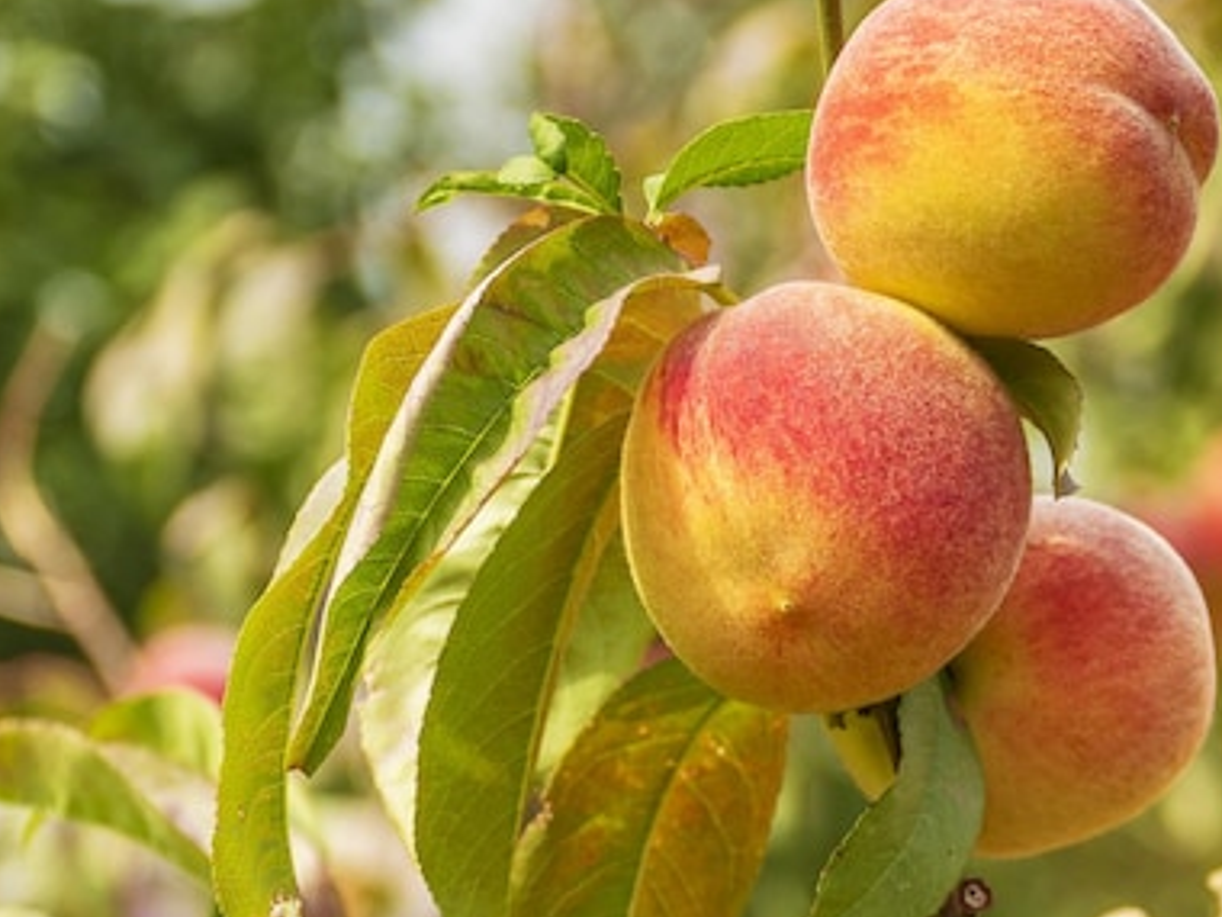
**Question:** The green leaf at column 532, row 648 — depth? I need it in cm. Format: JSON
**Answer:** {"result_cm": 72.3}

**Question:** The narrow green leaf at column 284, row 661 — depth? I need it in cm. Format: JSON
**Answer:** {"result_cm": 65.8}

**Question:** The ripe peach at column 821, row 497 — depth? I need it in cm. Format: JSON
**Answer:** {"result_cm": 67.3}

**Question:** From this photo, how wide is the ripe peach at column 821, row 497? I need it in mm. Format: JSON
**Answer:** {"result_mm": 70}

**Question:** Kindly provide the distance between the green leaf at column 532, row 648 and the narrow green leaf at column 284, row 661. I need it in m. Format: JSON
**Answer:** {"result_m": 0.077}

